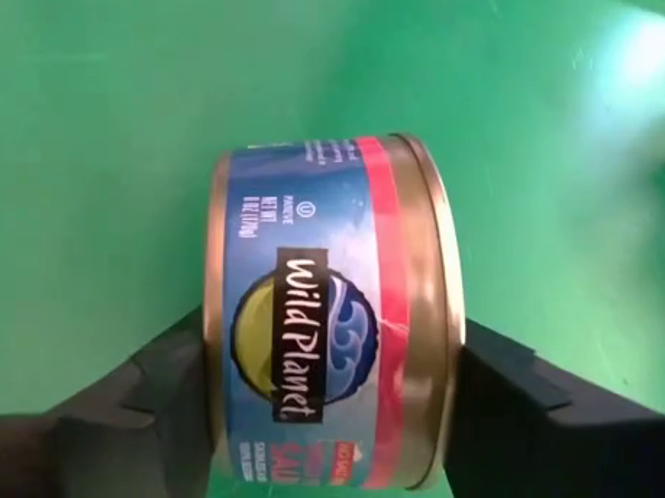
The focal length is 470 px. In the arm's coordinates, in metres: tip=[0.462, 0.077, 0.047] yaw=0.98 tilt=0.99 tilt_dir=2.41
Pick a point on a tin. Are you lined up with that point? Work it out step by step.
Tin: pixel (336, 310)
Going straight down, the gripper lands at: (323, 318)
Offset right in the image: about -0.007 m, after correcting for the viewing angle (in raw pixels, the point is right of the landing spot)
Offset up in the image: about -0.012 m
Image right, in the arm's axes = (cos(yaw), sin(yaw)) = (cos(0.98), sin(0.98)) = (0.557, 0.830)
Image up, in the arm's axes = (-sin(yaw), cos(yaw)) = (-0.830, 0.557)
Move = offset right * image right + offset up * image up = -0.007 * (0.557, 0.830) + (-0.012) * (-0.830, 0.557) = (0.006, -0.012) m
Goal = tip + move = (0.462, 0.077) + (0.006, -0.012) = (0.468, 0.065) m
Distance to move = sqrt(0.006^2 + (-0.012)^2) = 0.013 m
Lined up (within 0.02 m)? 0.013 < 0.02, so yes
